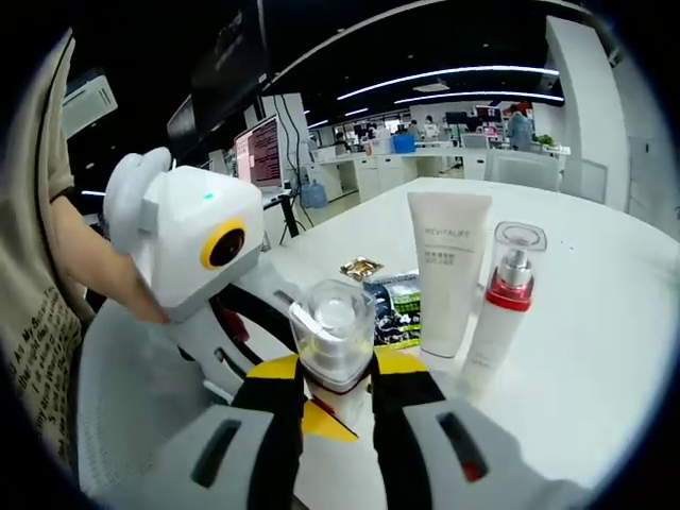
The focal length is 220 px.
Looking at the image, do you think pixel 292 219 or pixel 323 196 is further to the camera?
pixel 323 196

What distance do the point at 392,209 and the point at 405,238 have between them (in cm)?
22.2

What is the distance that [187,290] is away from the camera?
3.42 inches

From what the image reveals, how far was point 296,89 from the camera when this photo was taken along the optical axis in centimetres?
376.1

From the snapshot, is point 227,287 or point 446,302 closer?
point 227,287

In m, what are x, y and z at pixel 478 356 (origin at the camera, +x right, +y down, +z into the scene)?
(0.119, 0.086, 0.146)

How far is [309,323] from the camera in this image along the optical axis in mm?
84

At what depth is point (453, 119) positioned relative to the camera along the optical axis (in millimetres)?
3656

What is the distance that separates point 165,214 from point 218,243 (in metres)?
0.03

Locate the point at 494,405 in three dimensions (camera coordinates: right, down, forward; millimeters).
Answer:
(155, 149, 140)

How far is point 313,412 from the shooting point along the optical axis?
101mm

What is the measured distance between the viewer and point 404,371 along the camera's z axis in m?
0.09

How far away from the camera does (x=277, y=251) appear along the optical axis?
1.932ft

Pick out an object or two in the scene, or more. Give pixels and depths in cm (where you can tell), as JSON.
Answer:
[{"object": "clear square cap", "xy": [334, 329]}, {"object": "red collar", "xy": [509, 295], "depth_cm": 11.3}, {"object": "white tube", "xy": [447, 266], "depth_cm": 14.7}, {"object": "table", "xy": [595, 319]}, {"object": "small gold packet", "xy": [361, 268], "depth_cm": 42.6}]

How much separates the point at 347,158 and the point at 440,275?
3.19 metres

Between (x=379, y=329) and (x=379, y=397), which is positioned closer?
(x=379, y=397)

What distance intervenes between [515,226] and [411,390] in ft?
0.41

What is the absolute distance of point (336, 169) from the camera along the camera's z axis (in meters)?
3.62
